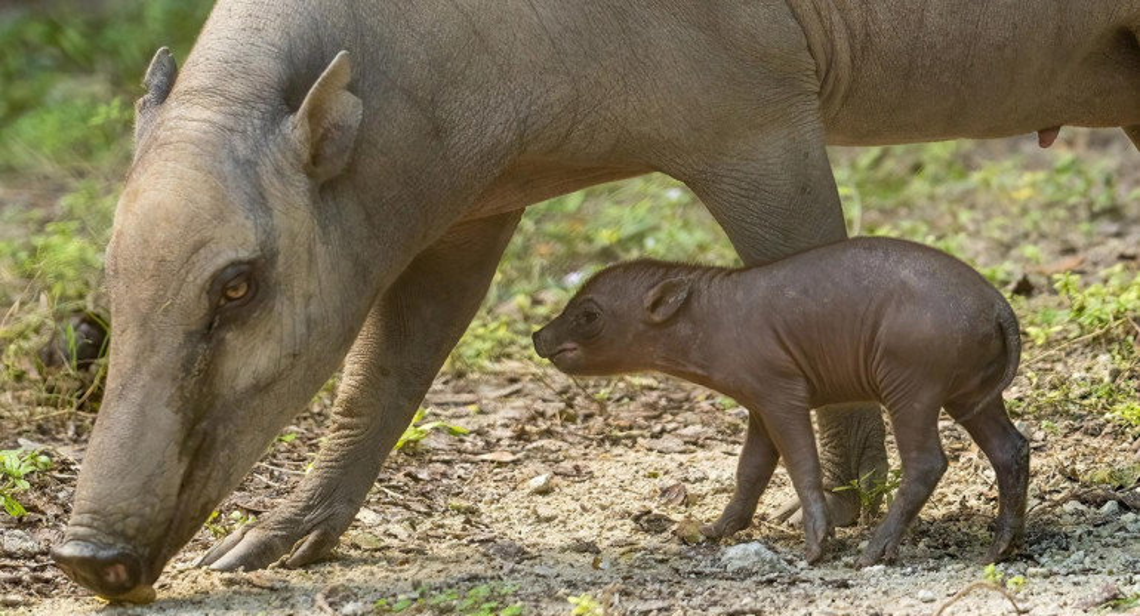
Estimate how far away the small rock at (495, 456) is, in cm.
1375.0
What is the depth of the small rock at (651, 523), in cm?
1183.6
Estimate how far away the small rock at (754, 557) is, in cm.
1063.3
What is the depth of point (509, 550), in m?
11.21
